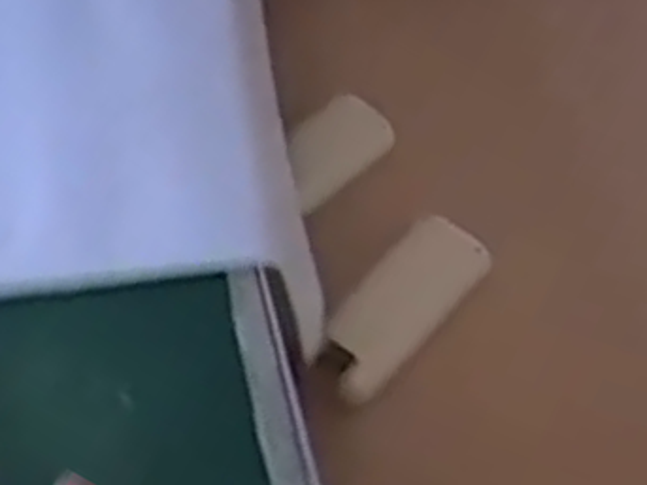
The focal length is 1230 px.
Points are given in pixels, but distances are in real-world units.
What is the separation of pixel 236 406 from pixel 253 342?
2.4 centimetres

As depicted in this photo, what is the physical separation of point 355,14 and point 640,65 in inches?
7.40

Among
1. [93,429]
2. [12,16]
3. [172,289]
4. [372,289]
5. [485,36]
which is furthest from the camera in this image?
[485,36]

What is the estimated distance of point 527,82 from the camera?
80.8 cm

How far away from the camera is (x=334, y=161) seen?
0.651 meters

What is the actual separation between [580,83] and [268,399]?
46.9 cm

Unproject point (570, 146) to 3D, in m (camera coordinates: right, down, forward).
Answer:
(0.172, -0.067, 0.849)

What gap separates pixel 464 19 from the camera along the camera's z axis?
77.1 centimetres

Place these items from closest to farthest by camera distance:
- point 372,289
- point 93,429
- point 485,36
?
point 93,429 < point 372,289 < point 485,36

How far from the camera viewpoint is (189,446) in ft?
1.300

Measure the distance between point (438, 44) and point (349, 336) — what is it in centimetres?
25.1

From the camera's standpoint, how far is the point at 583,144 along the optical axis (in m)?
0.848

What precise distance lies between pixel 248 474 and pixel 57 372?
0.074 meters

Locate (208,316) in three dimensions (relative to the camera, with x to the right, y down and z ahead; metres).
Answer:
(-0.040, 0.026, 0.430)

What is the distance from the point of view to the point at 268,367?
41.2cm

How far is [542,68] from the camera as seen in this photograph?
80.0 centimetres

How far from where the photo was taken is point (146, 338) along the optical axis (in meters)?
0.424

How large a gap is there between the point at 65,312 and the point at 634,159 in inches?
21.01

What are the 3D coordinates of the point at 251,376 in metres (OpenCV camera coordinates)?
(-0.024, 0.045, 0.412)

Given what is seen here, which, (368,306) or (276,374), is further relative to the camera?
(368,306)

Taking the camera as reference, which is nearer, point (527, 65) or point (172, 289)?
point (172, 289)

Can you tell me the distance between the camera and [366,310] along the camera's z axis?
0.615 metres

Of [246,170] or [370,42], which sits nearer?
[246,170]
